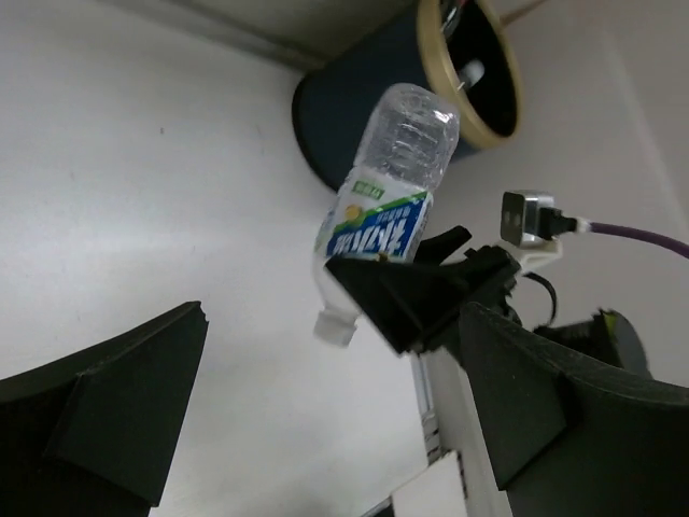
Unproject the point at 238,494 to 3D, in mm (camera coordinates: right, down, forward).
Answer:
(-129, 273, 495)

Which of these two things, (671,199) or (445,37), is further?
(671,199)

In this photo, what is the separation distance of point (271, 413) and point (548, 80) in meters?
0.656

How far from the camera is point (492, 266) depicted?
278 millimetres

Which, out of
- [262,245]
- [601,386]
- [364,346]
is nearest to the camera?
[601,386]

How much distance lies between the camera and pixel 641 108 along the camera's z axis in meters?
0.594

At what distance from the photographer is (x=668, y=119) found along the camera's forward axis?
1.891 ft

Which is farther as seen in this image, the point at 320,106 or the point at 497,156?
the point at 497,156

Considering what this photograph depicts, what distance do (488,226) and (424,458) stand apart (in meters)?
0.425

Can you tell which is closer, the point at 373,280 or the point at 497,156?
the point at 373,280

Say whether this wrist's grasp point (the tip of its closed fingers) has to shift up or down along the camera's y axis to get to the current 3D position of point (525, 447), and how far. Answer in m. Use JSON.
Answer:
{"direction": "down", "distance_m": 0.025}

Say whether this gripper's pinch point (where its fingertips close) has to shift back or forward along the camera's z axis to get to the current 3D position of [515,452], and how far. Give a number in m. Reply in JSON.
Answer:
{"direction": "back", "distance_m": 0.048}

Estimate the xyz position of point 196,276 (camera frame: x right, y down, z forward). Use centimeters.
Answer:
(-18.1, 1.4, 50.5)

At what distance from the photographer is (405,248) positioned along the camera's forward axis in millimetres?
295

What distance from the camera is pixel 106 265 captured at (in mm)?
437

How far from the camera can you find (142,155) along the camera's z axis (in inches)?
19.01

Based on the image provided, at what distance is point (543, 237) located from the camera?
12.19 inches

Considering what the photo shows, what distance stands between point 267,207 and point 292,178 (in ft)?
0.229

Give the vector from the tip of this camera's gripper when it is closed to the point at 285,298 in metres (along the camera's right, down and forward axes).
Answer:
(-0.081, 0.032, 0.440)

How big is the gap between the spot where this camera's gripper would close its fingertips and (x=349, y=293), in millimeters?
140

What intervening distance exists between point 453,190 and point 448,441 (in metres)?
0.478

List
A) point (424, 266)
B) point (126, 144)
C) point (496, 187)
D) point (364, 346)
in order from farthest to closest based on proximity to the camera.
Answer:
point (496, 187)
point (364, 346)
point (126, 144)
point (424, 266)

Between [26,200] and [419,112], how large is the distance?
0.375 meters

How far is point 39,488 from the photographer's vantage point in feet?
0.235

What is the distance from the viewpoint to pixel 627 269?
0.613m

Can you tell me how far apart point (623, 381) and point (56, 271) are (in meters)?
0.469

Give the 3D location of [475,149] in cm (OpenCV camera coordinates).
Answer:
(17.1, -15.5, 56.3)
